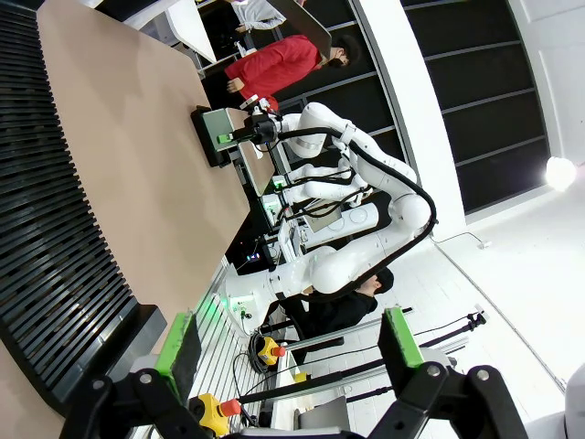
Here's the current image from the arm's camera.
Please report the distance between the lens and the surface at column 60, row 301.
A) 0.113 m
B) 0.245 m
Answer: B
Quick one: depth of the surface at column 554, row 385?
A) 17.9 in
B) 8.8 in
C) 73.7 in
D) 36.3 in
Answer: C
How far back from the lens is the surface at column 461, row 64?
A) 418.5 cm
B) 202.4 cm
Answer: A
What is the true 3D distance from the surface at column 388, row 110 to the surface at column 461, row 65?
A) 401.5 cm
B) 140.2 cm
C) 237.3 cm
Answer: B
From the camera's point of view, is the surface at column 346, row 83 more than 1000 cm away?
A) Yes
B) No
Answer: B
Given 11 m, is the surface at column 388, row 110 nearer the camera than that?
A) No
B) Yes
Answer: B
